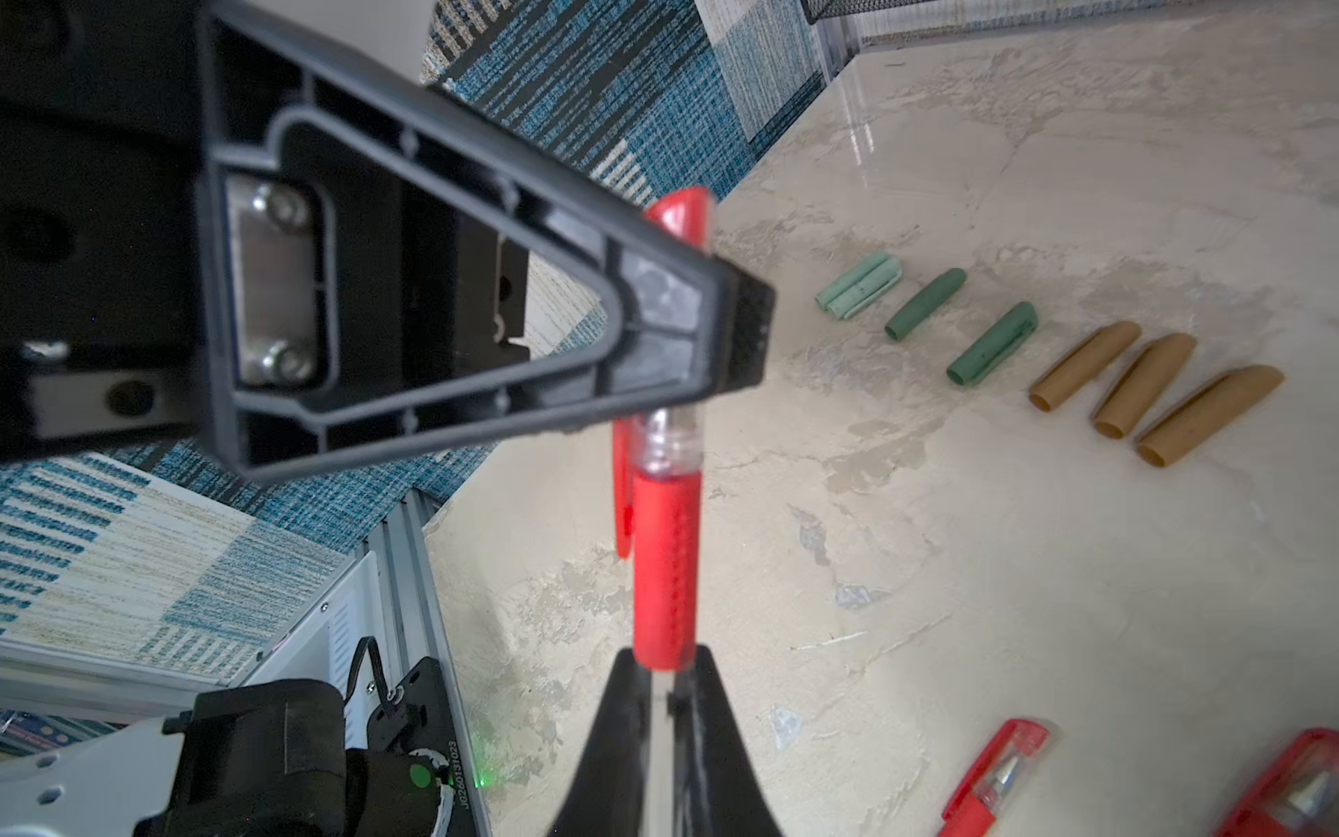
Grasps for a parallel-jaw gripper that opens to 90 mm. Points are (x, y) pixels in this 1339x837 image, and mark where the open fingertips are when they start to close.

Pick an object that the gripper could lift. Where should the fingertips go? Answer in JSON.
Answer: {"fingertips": [[1023, 428], [1142, 312]]}

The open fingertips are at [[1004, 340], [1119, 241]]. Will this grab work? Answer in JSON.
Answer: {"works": false, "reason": "finger_hits_object"}

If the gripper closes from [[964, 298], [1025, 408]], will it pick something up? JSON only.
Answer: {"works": false, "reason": "slips"}

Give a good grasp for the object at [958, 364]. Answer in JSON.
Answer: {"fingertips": [[968, 335], [1028, 365]]}

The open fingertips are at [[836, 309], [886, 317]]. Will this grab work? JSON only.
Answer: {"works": false, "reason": "misses"}

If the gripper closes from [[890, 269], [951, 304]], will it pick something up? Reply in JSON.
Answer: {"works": false, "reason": "blocked"}

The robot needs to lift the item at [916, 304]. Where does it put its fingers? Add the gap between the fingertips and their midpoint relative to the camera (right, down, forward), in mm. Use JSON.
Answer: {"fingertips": [[906, 297], [948, 319]], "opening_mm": 35, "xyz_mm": [179, -66, 319]}

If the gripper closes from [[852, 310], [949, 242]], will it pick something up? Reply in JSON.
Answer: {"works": false, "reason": "finger_hits_object"}

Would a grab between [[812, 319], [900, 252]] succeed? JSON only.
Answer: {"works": true}

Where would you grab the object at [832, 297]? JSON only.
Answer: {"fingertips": [[819, 327], [901, 250]]}

